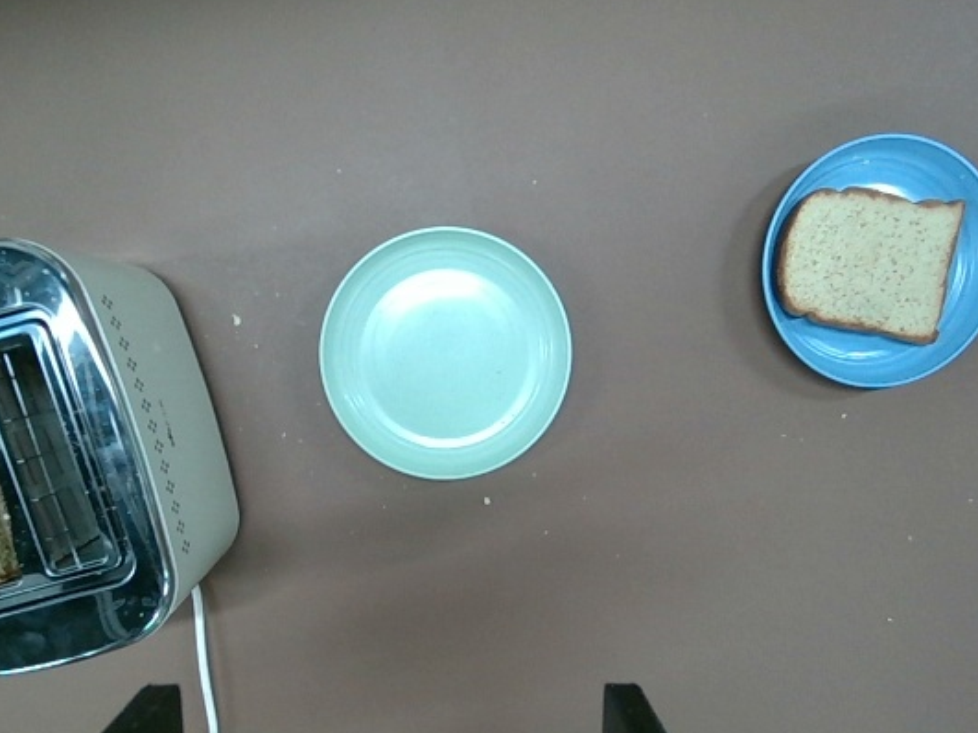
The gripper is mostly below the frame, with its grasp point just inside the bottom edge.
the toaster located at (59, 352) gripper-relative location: left 204 millimeters, then up 85 millimeters, then forward 241 millimeters
